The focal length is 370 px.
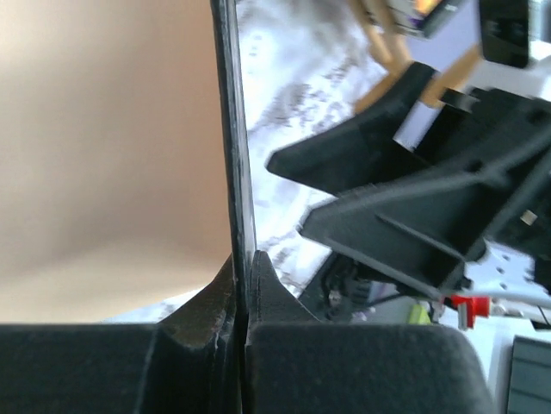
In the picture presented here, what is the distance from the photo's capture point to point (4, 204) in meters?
0.187

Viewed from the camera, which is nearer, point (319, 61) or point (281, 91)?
point (281, 91)

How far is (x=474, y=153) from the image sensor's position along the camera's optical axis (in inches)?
6.71

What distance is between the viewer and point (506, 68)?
0.735ft

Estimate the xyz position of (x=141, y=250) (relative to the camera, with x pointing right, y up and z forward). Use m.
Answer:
(-0.093, -0.030, 0.256)

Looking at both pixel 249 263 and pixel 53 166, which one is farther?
pixel 53 166

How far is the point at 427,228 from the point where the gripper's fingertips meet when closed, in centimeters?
8.9

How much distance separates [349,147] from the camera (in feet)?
0.787

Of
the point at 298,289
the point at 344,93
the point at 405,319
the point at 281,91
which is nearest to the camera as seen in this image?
the point at 281,91

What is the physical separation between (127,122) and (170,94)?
4.4 cm

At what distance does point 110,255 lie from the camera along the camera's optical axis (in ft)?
0.777

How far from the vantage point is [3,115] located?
0.185 m

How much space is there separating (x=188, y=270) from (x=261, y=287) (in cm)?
20.4

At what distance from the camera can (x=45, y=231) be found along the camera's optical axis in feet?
0.668

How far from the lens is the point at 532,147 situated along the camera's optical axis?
15.8cm

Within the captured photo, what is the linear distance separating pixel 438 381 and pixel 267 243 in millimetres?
347

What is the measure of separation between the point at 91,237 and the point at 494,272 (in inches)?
13.86

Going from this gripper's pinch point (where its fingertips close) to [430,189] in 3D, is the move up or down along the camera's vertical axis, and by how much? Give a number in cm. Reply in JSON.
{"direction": "up", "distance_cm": 2.9}

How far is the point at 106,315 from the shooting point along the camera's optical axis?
9.31 inches

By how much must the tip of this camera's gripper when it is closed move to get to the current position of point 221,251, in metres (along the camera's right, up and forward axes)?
(-0.037, -0.018, 0.173)

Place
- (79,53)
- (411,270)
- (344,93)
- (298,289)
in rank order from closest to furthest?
1. (411,270)
2. (79,53)
3. (298,289)
4. (344,93)

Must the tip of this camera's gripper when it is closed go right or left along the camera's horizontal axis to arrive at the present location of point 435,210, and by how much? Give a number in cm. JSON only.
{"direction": "right", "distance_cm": 8.5}

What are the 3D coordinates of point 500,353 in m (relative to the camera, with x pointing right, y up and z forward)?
(1.493, -0.969, 2.464)

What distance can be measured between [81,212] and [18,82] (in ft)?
0.251

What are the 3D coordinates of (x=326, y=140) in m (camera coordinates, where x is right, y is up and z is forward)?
(0.032, 0.042, 0.234)

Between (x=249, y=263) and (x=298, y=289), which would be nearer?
(x=249, y=263)

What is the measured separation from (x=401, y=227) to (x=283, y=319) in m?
0.113
